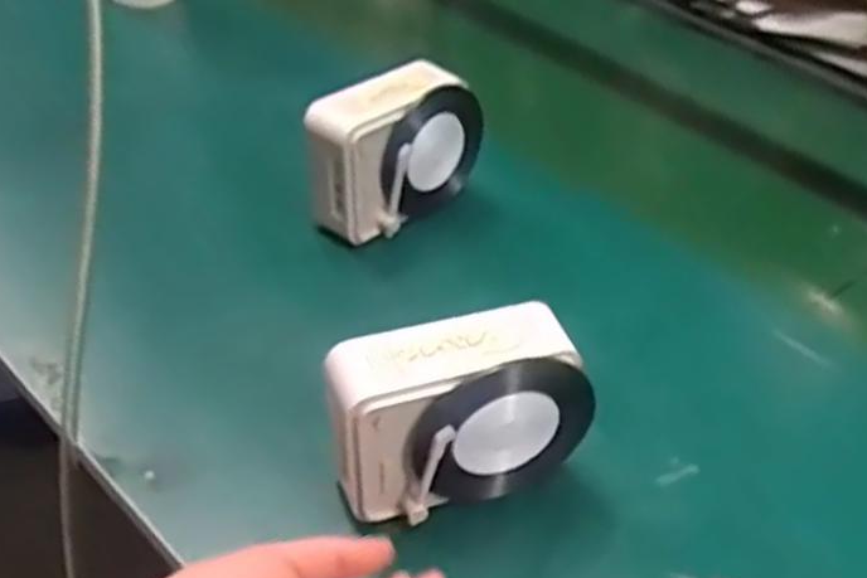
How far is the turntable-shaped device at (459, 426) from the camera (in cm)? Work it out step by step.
Endpoints: (334, 442), (593, 388)
True size ≈ 14.3 cm
Size in the image = √((593 − 334)² + (442 − 388)²) = 265 px
Focal length ≈ 930 px
Distance = focal length × true size / size in the image = 930 × 14.3 / 265 = 50.2 cm
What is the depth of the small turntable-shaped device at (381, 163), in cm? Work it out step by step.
Endpoints: (311, 184), (482, 116)
True size ≈ 13.8 cm
Size in the image = √((482 − 311)² + (184 − 116)²) = 184 px
Distance = focal length × true size / size in the image = 930 × 13.8 / 184 = 69.8 cm
